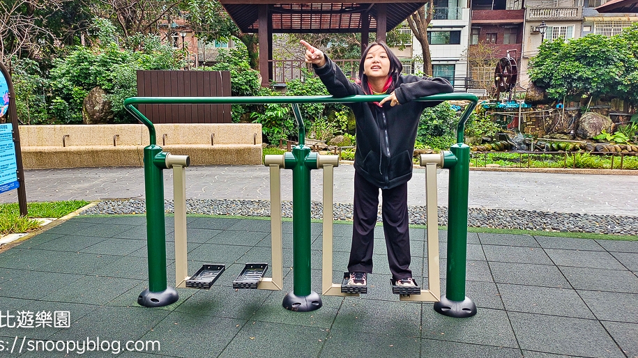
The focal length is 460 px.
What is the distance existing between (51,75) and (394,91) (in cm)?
1113

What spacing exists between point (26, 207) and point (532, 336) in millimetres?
4855

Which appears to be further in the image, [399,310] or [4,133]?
[4,133]

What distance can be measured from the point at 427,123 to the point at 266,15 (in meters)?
5.13

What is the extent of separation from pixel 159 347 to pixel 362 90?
1669 millimetres

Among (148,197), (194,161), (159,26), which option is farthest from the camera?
(159,26)

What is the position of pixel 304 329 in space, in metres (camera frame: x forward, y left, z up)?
(2.36, 0.08, -0.78)

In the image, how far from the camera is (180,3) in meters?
15.7

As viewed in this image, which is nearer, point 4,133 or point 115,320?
point 115,320

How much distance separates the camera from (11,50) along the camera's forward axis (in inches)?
530

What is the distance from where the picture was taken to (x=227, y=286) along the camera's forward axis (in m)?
2.97

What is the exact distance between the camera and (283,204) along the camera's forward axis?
5810mm

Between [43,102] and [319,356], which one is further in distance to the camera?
[43,102]

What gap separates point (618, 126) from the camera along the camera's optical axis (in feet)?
49.8

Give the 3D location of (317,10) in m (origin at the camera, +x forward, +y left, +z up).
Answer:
(12.74, 0.04, 4.72)

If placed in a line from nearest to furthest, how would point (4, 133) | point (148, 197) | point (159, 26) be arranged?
point (148, 197)
point (4, 133)
point (159, 26)

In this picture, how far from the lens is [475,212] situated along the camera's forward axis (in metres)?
5.30

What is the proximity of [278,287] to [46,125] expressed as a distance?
347 inches

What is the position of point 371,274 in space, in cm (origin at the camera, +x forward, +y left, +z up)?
(323, -37, -67)

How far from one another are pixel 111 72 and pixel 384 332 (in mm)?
10218

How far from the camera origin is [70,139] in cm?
930

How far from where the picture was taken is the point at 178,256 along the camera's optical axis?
2.56m

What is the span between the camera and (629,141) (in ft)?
45.1
